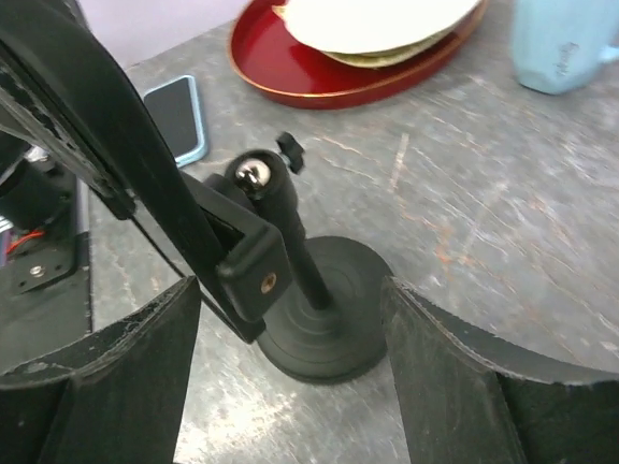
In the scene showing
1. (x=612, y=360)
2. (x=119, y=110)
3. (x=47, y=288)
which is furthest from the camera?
(x=47, y=288)

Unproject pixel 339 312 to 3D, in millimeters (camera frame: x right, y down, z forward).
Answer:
(21, 58, 304)

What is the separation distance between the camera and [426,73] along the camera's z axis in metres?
0.420

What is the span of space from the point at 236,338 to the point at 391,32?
0.326 m

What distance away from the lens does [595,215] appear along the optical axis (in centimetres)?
31.2

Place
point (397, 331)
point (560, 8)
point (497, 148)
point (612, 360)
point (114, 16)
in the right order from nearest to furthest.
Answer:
point (397, 331) < point (612, 360) < point (560, 8) < point (497, 148) < point (114, 16)

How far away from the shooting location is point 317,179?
0.396 metres

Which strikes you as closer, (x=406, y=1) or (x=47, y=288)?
(x=47, y=288)

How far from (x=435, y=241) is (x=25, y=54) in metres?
0.298

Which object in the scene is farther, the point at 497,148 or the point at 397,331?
the point at 497,148

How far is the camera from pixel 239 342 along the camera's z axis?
326 mm

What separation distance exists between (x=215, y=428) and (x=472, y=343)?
25.6cm

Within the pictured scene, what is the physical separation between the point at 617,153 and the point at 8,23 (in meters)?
0.395

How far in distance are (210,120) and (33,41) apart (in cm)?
41.9

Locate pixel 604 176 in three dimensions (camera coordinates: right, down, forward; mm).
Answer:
(227, -43, 327)

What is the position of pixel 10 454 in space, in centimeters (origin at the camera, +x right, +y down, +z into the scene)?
(-3.9, 2.9, 5.4)

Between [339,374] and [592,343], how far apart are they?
0.162 m

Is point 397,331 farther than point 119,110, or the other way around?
point 397,331

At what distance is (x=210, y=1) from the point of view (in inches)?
25.05

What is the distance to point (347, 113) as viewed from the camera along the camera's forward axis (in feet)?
1.426

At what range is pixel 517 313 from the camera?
0.946 feet

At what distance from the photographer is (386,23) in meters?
0.444

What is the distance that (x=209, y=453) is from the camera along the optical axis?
28.6 cm
